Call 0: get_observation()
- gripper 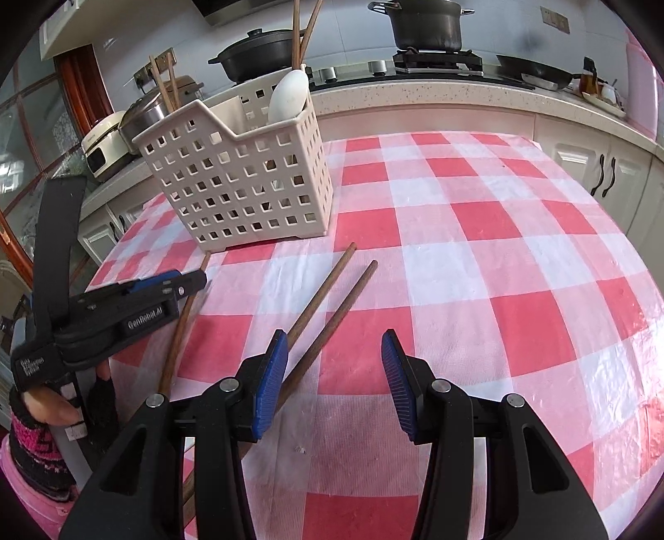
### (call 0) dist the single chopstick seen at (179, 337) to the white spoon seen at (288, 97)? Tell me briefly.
Estimated: 208 mm.

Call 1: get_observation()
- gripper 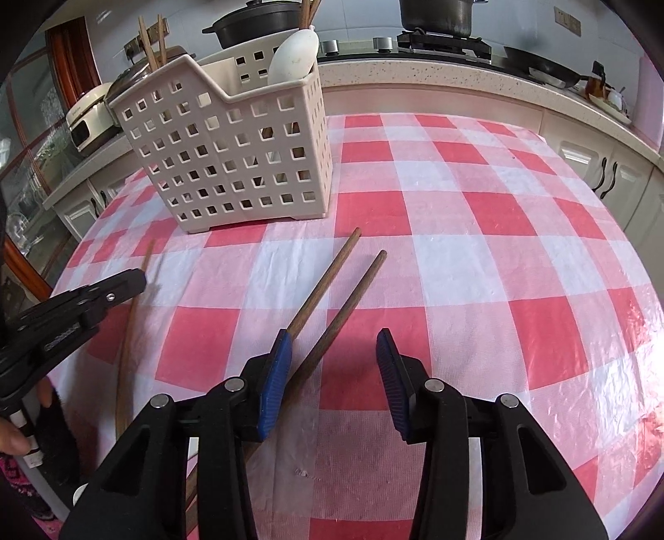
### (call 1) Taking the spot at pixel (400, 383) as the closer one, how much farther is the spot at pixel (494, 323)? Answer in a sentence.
It's 42 mm deeper.

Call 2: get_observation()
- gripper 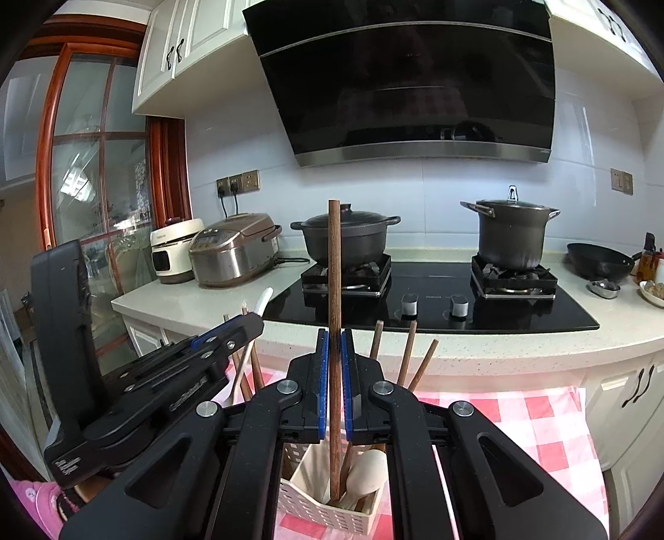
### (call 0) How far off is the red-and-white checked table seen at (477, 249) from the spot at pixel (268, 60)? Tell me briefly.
642 mm or so.

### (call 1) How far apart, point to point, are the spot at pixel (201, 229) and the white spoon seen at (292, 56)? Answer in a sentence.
That's roughly 163 mm.

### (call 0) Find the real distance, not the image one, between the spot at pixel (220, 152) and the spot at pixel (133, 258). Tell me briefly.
Straight line: 269 mm.

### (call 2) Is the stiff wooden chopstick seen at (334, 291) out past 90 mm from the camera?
Yes

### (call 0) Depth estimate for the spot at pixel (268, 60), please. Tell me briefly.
Looks like 454 mm.

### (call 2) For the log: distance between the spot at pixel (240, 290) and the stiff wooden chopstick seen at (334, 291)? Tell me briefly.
roughly 700 mm

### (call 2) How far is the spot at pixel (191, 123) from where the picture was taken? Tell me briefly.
Around 1047 mm.

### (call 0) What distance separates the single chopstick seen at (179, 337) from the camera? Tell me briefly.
Depth: 179 mm.

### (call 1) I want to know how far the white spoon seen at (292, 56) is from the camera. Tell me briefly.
Maybe 117 mm.

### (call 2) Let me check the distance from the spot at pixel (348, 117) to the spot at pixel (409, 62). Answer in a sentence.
The distance is about 264 mm.

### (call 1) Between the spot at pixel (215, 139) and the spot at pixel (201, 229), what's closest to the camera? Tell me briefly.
Going with the spot at pixel (215, 139).

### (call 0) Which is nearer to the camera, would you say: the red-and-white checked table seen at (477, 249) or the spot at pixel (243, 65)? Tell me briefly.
The red-and-white checked table seen at (477, 249).

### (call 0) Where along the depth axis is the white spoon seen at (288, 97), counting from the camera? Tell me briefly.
Maybe 156 mm.

